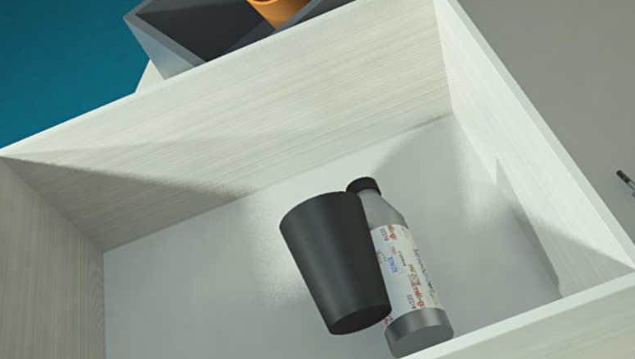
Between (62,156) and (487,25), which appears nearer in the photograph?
(62,156)

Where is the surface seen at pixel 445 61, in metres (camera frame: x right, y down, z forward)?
(0.115, -0.107, 0.565)

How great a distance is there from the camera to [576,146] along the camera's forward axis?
22.20 inches

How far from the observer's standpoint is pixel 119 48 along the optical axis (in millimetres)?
2528

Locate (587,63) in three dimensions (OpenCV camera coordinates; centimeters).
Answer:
(26.6, -11.4, 61.7)

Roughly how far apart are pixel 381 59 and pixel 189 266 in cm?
26.9

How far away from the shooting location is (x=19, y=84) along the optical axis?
8.485 feet

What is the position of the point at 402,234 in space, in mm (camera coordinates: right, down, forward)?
(69, 45, 508)

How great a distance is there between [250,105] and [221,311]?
0.188 meters

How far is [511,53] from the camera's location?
65.4 centimetres

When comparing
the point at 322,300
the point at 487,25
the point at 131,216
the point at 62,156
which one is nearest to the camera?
the point at 322,300

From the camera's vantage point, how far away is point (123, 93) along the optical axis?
233.9 centimetres

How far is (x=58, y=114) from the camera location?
237.8 centimetres

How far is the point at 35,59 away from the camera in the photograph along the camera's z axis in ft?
8.742

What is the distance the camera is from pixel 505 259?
1.692 ft

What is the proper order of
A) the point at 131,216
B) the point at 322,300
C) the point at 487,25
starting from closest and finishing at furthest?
the point at 322,300 → the point at 131,216 → the point at 487,25

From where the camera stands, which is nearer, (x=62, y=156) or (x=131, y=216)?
(x=62, y=156)

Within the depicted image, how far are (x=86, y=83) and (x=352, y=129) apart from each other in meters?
2.097

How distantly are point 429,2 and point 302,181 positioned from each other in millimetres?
215

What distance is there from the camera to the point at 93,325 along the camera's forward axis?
0.570 m

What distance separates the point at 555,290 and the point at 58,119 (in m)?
2.231

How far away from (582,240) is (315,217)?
0.184m

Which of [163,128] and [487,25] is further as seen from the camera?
[487,25]
